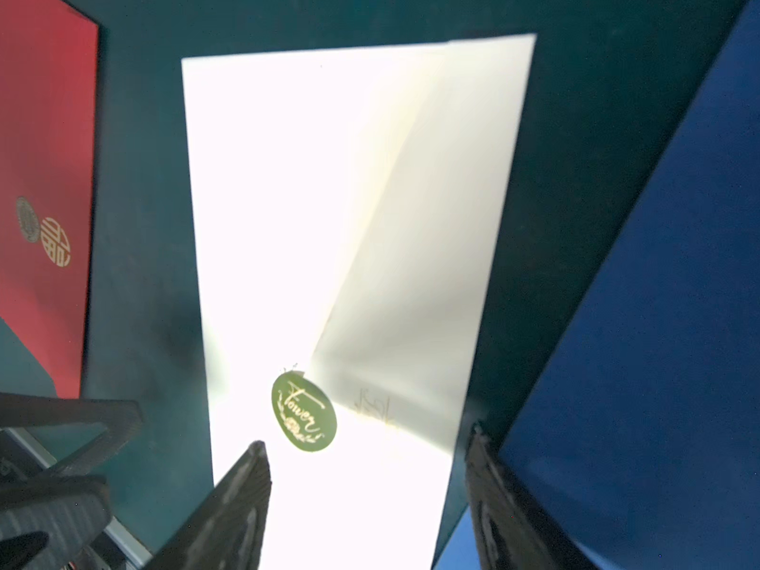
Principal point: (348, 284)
> camera frame (x right, y down, z forward): where is the round dark-green seal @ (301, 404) relative to the fingertip point, in mm?
-24, -6, 27
> Could you work out the 3D offset from the gripper's fingertips to the red envelope? Three numbers please, in mm, along the camera axes: x right, y down, z forward.
-152, -152, 50
